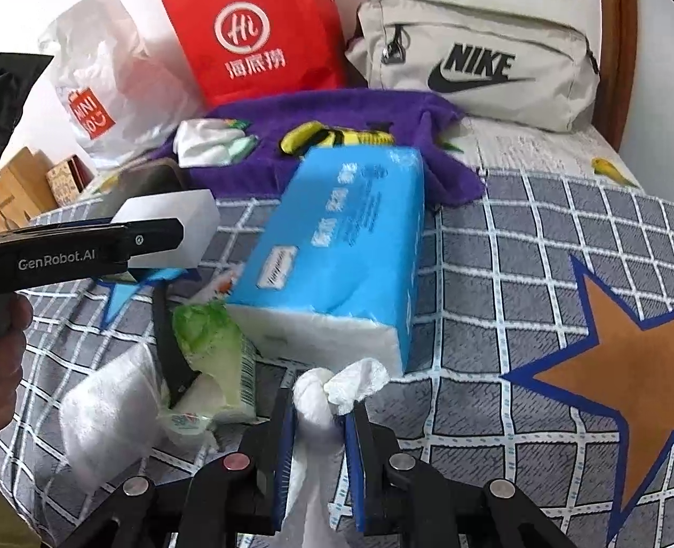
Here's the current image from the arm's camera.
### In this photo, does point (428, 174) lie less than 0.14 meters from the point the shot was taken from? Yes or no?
No

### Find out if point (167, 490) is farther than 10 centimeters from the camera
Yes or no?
No

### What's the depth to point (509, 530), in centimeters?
Looks like 5 centimeters.

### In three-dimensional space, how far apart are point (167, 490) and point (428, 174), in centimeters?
Roughly 25 centimeters in a straight line.

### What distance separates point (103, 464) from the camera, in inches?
That's 6 inches.

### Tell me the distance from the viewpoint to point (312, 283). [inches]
6 inches or so.

